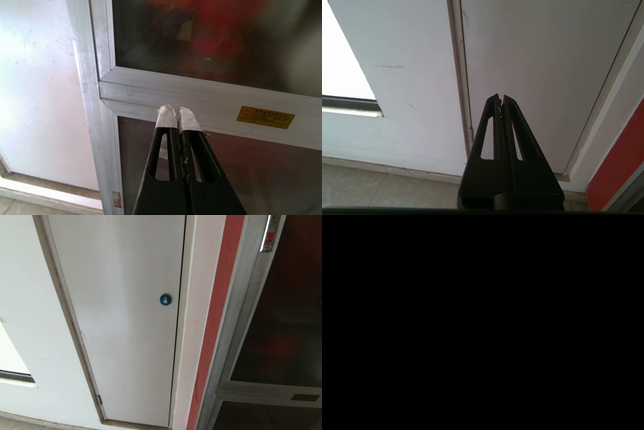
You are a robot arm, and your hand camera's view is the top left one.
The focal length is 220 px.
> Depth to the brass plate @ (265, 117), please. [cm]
41.4 cm
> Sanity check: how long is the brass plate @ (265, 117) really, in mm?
98 mm
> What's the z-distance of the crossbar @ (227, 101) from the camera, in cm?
40.9 cm
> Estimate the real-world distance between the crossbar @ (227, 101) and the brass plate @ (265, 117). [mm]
80 mm
